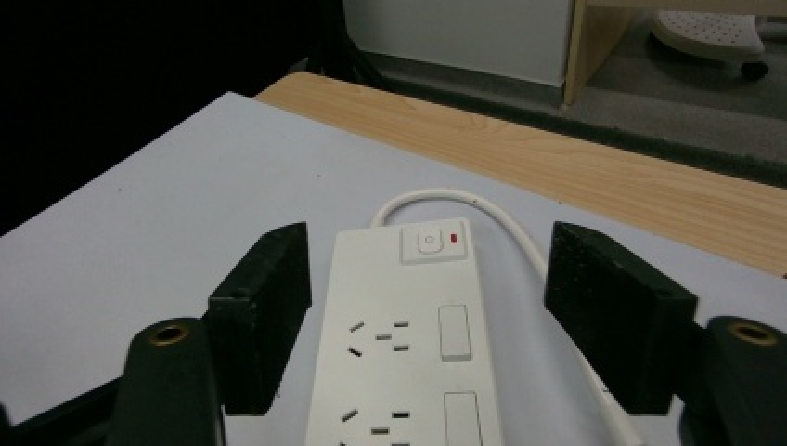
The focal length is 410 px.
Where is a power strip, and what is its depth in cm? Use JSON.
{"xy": [405, 391], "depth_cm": 18.2}
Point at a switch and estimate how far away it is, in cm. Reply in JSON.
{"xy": [455, 333], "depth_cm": 19.6}
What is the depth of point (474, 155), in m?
0.356
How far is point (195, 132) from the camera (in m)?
0.435
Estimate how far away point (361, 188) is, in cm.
32.2
